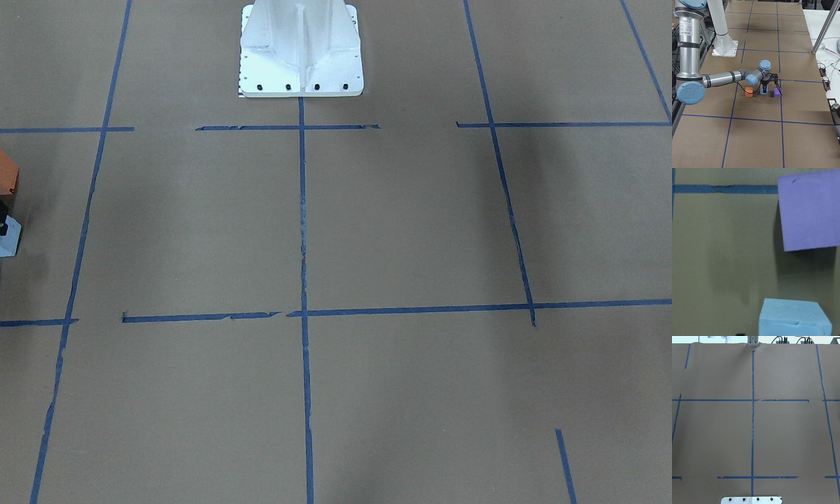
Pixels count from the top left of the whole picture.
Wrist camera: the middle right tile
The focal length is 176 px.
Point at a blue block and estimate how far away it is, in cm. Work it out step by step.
Position in the image: (793, 319)
Edge pixels: (759, 317), (827, 317)
Size in the image = 827 − 759 = 68 px
Actual size ≈ 5.5 cm
Depth = focal length × actual size / size in the image = 176 × 5.5 / 68 = 14.2 cm
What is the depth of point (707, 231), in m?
0.192
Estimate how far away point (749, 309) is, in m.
0.191
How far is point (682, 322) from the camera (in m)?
0.192
